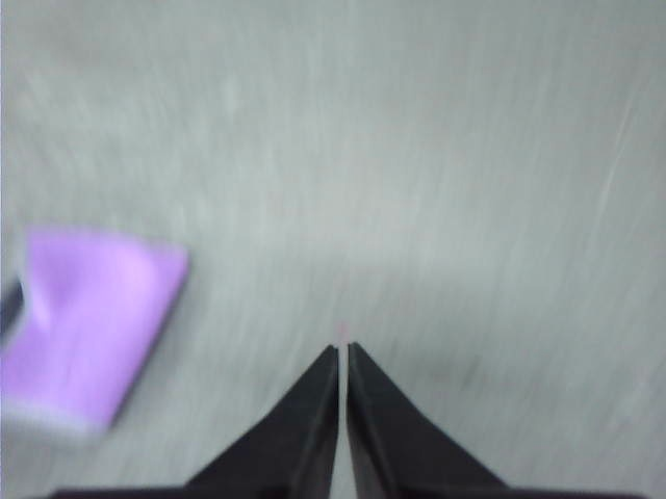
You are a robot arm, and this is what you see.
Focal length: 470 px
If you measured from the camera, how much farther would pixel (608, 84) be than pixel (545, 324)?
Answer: About 11.2 centimetres.
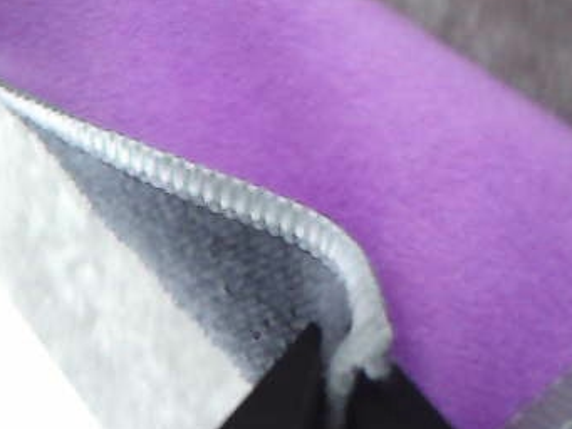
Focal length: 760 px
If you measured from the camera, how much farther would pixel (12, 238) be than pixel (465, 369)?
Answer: About 35.5 centimetres.
